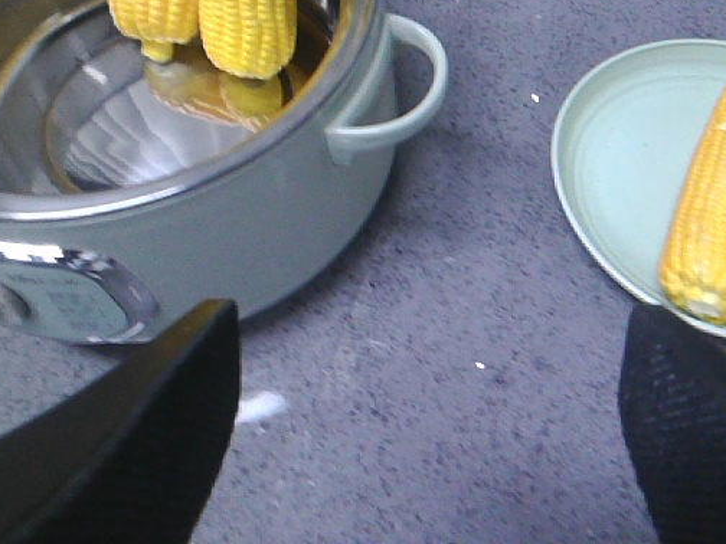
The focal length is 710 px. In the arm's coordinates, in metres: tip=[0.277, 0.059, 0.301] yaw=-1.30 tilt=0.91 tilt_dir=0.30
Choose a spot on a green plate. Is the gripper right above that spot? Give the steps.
Green plate: pixel (631, 120)
Where the gripper would land: (437, 516)
Error right in the image ≈ 0.116 m
Error up in the image ≈ 0.221 m
Image right, in the arm's axes = (cos(yaw), sin(yaw)) = (cos(-1.30), sin(-1.30)) = (0.267, -0.964)
Image up, in the arm's axes = (-sin(yaw), cos(yaw)) = (0.964, 0.267)
Move = error right × image right + error up × image up = 0.116 × (0.267, -0.964) + 0.221 × (0.964, 0.267) = (0.244, -0.053) m
Target = tip + move = (0.277, 0.059) + (0.244, -0.053) = (0.521, 0.006) m
Distance to move = √(0.244² + (-0.053)²) = 0.250 m
Lined up (within 0.02 m)? 0.250 ≥ 0.02, so no
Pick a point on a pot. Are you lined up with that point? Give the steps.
Pot: pixel (128, 206)
Where the gripper would land: (437, 516)
Error right in the image ≈ -0.111 m
Error up in the image ≈ 0.086 m
Image right, in the arm's axes = (cos(yaw), sin(yaw)) = (cos(-1.30), sin(-1.30)) = (0.267, -0.964)
Image up, in the arm's axes = (-sin(yaw), cos(yaw)) = (0.964, 0.267)
Move = error right × image right + error up × image up = -0.111 × (0.267, -0.964) + 0.086 × (0.964, 0.267) = (0.053, 0.130) m
Target = tip + move = (0.277, 0.059) + (0.053, 0.130) = (0.330, 0.189) m
Distance to move = √(0.053² + 0.130²) = 0.140 m
Lined up (within 0.02 m)? 0.140 ≥ 0.02, so no
